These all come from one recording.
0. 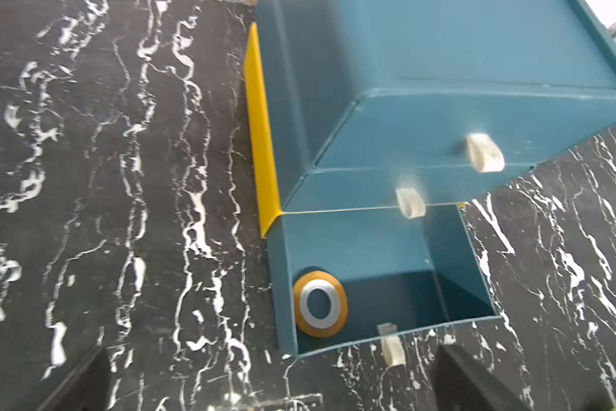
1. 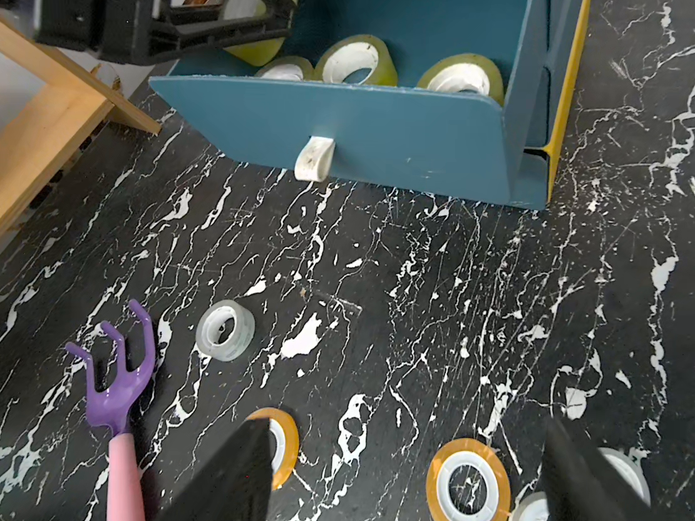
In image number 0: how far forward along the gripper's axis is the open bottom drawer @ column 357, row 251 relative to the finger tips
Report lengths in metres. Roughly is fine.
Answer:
Around 0.22 m to go.
